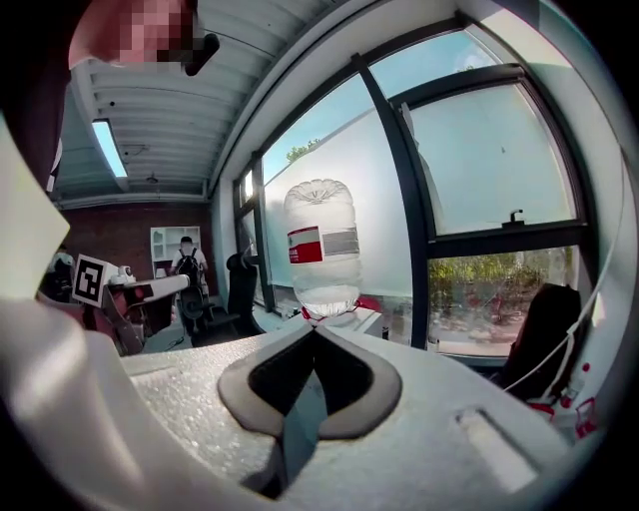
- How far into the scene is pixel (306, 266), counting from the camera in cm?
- Roughly 43.9 cm from the viewpoint.
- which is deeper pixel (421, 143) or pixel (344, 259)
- Pixel (421, 143) is deeper.
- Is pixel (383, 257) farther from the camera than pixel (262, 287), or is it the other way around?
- It would be pixel (262, 287).
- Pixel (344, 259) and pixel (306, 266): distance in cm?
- approx 11.5 cm
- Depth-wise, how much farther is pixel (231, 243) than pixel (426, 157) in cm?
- About 179.3 cm.
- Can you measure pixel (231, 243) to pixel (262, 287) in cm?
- Straight line: 113.0 cm.
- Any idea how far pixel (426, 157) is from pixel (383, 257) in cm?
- Close to 59.6 cm.
